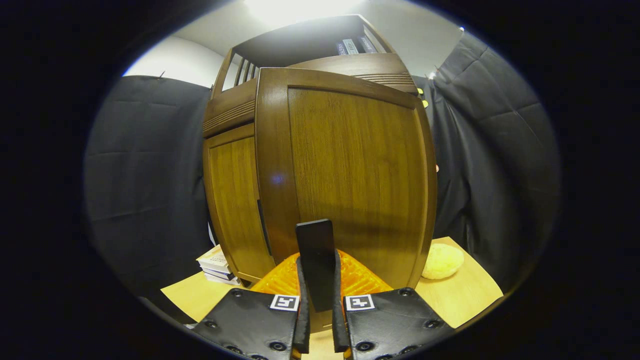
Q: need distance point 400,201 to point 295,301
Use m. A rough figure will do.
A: About 0.20 m.
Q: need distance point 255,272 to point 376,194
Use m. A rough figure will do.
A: About 0.43 m.
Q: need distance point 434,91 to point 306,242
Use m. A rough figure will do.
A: About 1.47 m.
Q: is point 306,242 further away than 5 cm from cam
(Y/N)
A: Y.
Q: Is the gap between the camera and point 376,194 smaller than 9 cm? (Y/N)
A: N.
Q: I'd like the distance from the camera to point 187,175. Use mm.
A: About 790 mm.
